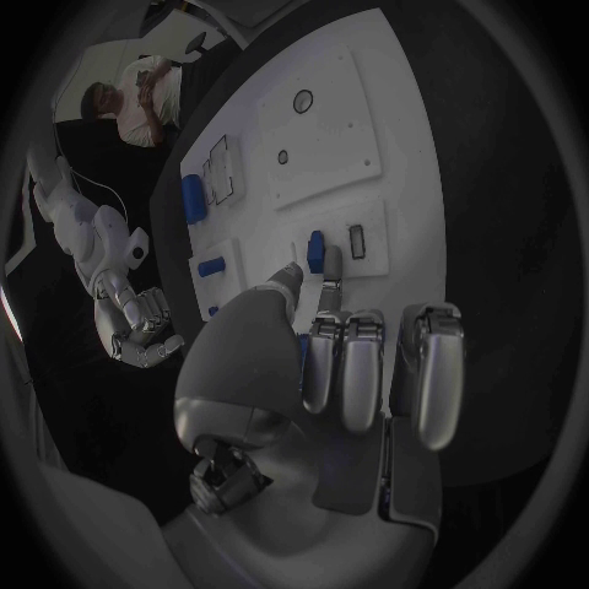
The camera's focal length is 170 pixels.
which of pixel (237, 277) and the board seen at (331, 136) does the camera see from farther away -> pixel (237, 277)
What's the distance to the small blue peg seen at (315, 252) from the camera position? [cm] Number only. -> 12.7
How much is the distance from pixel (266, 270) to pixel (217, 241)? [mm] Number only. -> 100
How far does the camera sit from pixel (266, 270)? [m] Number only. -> 0.192
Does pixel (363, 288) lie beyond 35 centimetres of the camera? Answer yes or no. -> No
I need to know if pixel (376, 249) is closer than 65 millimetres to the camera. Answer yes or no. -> No
